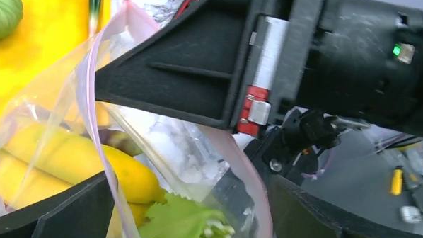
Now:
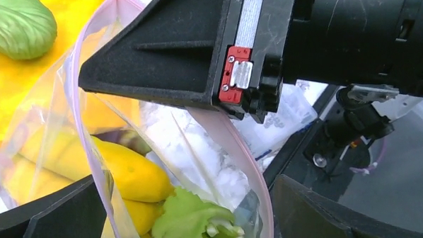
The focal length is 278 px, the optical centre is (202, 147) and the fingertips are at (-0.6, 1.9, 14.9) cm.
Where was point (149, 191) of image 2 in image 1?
[140, 193]
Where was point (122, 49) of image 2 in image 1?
[135, 64]
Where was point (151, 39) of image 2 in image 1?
[165, 58]
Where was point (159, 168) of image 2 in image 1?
[150, 171]
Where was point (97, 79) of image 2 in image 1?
[110, 91]
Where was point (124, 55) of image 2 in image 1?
[137, 70]
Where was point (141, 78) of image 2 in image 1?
[155, 95]
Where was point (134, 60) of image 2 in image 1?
[148, 77]
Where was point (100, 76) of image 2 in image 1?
[112, 88]
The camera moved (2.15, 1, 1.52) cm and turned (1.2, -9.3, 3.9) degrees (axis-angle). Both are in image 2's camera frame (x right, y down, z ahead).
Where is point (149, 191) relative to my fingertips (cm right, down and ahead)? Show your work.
In image 1: (140, 193)
Lens distortion: small
Without the rotation = (140, 193) rotated by (-1.2, 9.3, -3.9) degrees = (189, 200)
Parallax in x = 189 - 149 = 40 px
Pixels from centre = 189 - 202 = -13 px
Depth = (focal length * move right - pixels from centre * move ahead) / parallax = (278 * 2.15 - (-13) * 1.52) / 40 = (597.7 - (-19.76)) / 40 = 617.46 / 40 = 15.4 cm
Right of the camera = (x - centre x) * depth / focal length = (149 - 202) * 15.4 / 278 = -2.9 cm
Down from the camera = (y - centre y) * depth / focal length = (191 - 147) * 15.4 / 278 = 2.4 cm
From the fingertips = (right, down, depth) - fingertips = (-2.9, 2.4, 15.4) - (-0.6, 1.9, 14.9) = (-2.3, 0.5, 0.5) cm
Is that point where the fingertips would close? maybe
